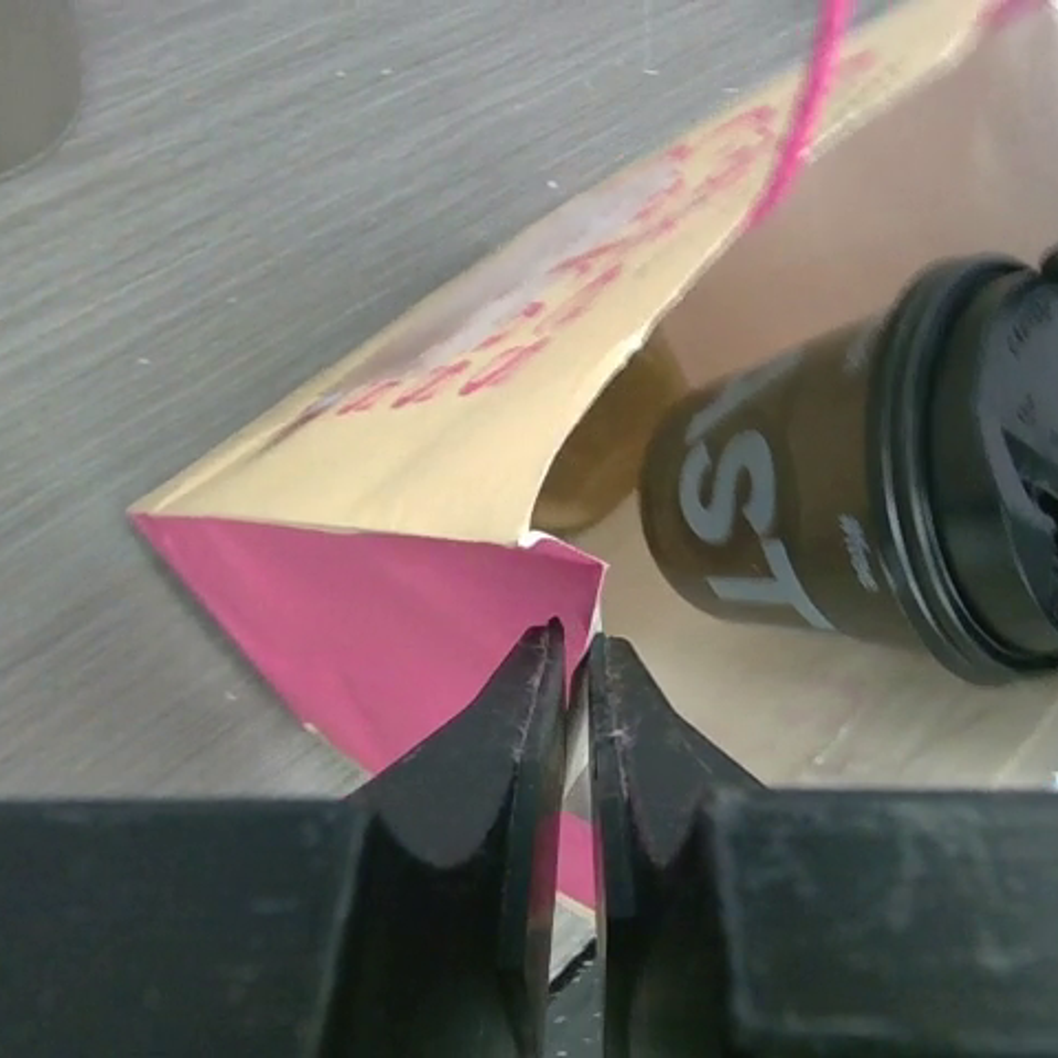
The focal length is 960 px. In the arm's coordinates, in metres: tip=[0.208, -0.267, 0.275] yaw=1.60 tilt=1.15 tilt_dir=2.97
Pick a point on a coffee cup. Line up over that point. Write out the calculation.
Coffee cup: at (895, 490)
Spot straight below the gripper: (323, 718)
Gap right in the image ≈ 0.062 m
Gap up in the image ≈ 0.031 m
Image right, in the arm's axes = (cos(yaw), sin(yaw)) = (cos(1.60), sin(1.60)) = (-0.029, 1.000)
Image up, in the arm's axes = (-sin(yaw), cos(yaw)) = (-1.000, -0.029)
Move = gap right × image right + gap up × image up = 0.062 × (-0.029, 1.000) + 0.031 × (-1.000, -0.029) = (-0.033, 0.061) m
New position = tip + move = (0.208, -0.267) + (-0.033, 0.061) = (0.175, -0.206) m
Length of the move = √((-0.033)² + 0.061²) = 0.069 m
Already lined up (within 0.02 m)? 0.069 ≥ 0.02, so no
